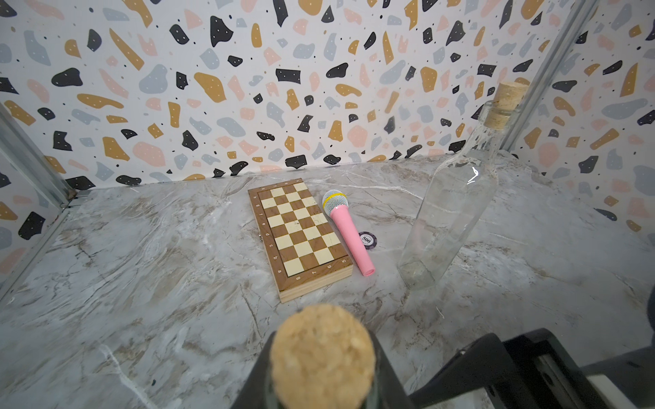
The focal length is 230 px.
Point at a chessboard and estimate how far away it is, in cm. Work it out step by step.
Position in the image: (310, 260)
Endpoints: (264, 246), (330, 226)
Apparent size = √((330 - 264)² + (246 - 226)²) = 69 px
Real size ≈ 11.8 cm
Distance from the camera = focal length × real size / apparent size = 230 × 11.8 / 69 = 39.3 cm
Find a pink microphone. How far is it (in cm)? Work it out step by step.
Position in the image: (335, 202)
Endpoints: (329, 190), (364, 275)
Apparent size = √((364 - 329)² + (275 - 190)²) = 92 px
Real size ≈ 16.4 cm
Distance from the camera = focal length × real size / apparent size = 230 × 16.4 / 92 = 41.0 cm
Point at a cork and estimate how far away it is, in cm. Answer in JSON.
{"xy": [510, 91], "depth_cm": 19.6}
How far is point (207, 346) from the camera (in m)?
0.300
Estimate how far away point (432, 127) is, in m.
0.643
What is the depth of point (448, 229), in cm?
28.4
